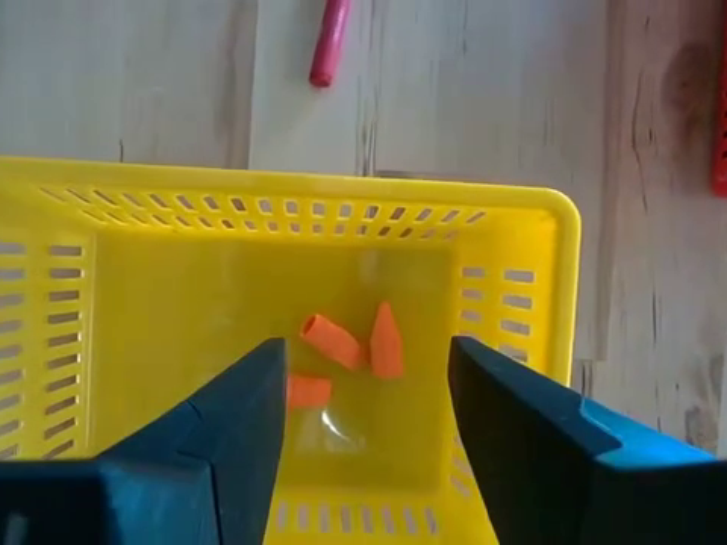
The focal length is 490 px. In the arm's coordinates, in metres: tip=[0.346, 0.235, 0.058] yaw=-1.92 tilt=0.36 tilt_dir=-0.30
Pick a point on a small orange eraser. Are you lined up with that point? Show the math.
Small orange eraser: pixel (309, 388)
Spot straight below the gripper: (362, 327)
Offset right in the picture ~ -0.018 m
Offset up in the picture ~ -0.019 m
Picture right, in the arm's axes = (cos(yaw), sin(yaw)) = (cos(-1.92), sin(-1.92)) = (-0.342, -0.940)
Picture up, in the arm's axes = (-sin(yaw), cos(yaw)) = (0.940, -0.342)
Move = offset right * picture right + offset up * picture up = -0.018 * (-0.342, -0.940) + (-0.019) * (0.940, -0.342) = (-0.012, 0.023) m
Goal = tip + move = (0.346, 0.235) + (-0.012, 0.023) = (0.334, 0.258) m
Length of the move = sqrt((-0.012)**2 + 0.023**2) = 0.026 m
Lined up (within 0.02 m)? 0.026 >= 0.02, so no
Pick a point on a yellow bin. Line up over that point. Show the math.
Yellow bin: pixel (114, 273)
Spot straight below the gripper: (362, 327)
Offset right in the picture ~ -0.086 m
Offset up in the picture ~ 0.019 m
Picture right, in the arm's axes = (cos(yaw), sin(yaw)) = (cos(-1.92), sin(-1.92)) = (-0.342, -0.940)
Picture up, in the arm's axes = (-sin(yaw), cos(yaw)) = (0.940, -0.342)
Move = offset right * picture right + offset up * picture up = -0.086 * (-0.342, -0.940) + 0.019 * (0.940, -0.342) = (0.047, 0.074) m
Goal = tip + move = (0.346, 0.235) + (0.047, 0.074) = (0.393, 0.309) m
Length of the move = sqrt(0.047**2 + 0.074**2) = 0.088 m
Lined up already (within 0.02 m)? 0.088 >= 0.02, so no
